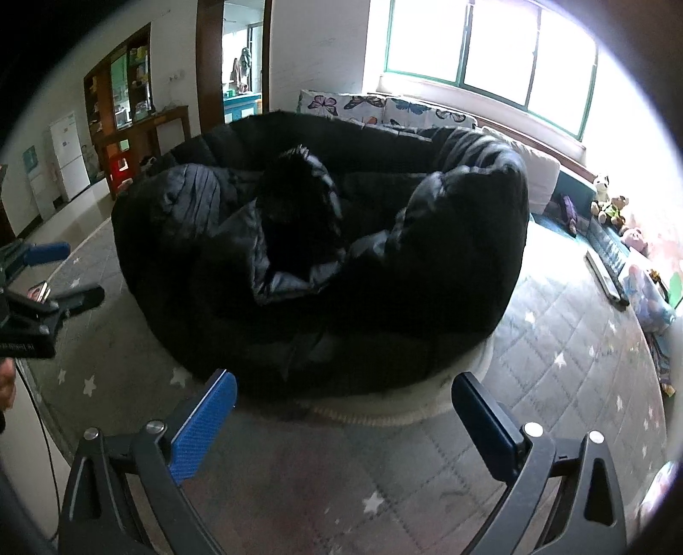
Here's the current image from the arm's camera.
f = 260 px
Using depth, how far is the point at x=289, y=373 from the point at x=263, y=136, in centimetres? Round it. -> 23 centimetres
what is distance between the point at x=405, y=408 and the point at x=199, y=184
(Unit: centimetres) Round it. -> 22 centimetres
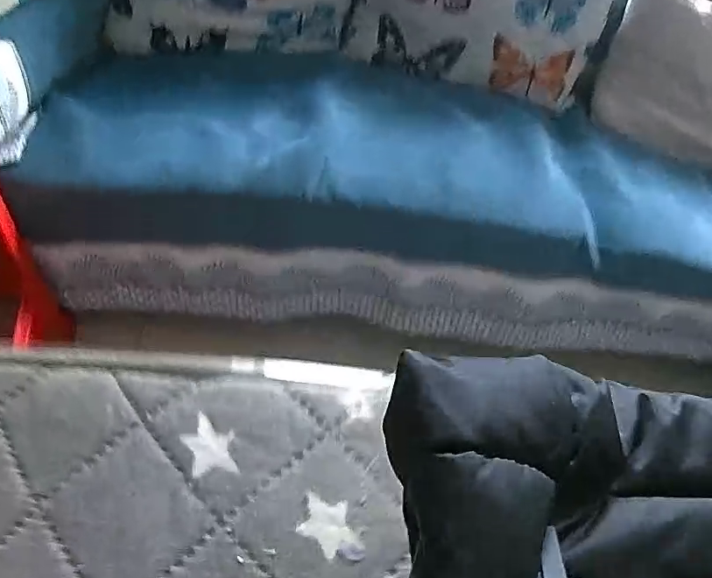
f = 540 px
Using depth, how far is the point at x=577, y=243 from the point at x=240, y=547, in centimetres? Round it. -> 108 centimetres
what is distance between the point at x=104, y=438 and the point at x=671, y=577
(Unit: centimetres) Round it. -> 23 centimetres
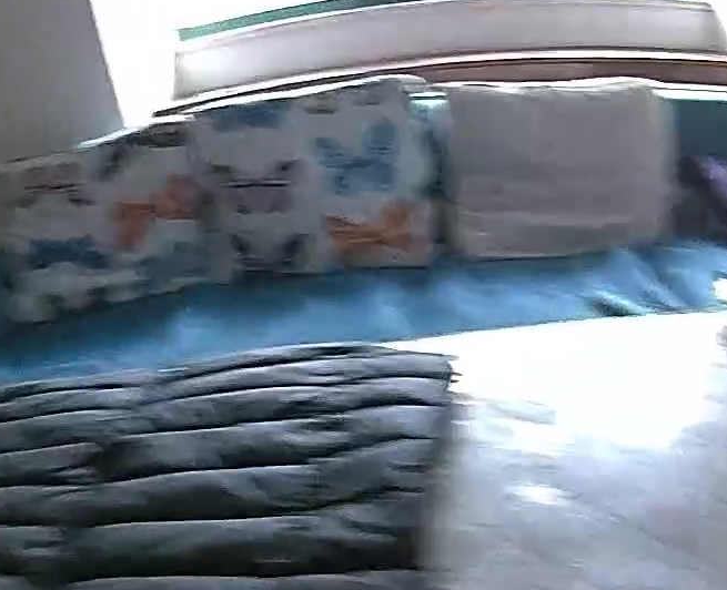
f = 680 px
Using depth, how far is the point at x=456, y=257 from the jacket located at x=168, y=494, in centimetres? Round it. -> 113 centimetres
what is distance between the point at x=648, y=162 and the point at x=295, y=175
(Unit: centimetres) Round it. -> 75 centimetres
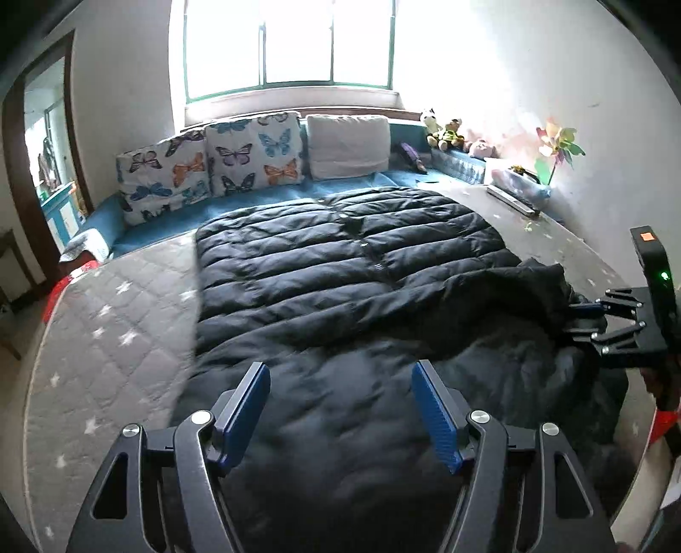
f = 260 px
Using depth, how far is the plain pillow located at x=349, y=144 from the large black quilted puffer jacket located at x=340, y=255, in centimetres? Round it. -> 195 centimetres
what is distance between the point at x=143, y=192 and the point at x=252, y=146
(Unit: centimetres) Round it. -> 86 centimetres
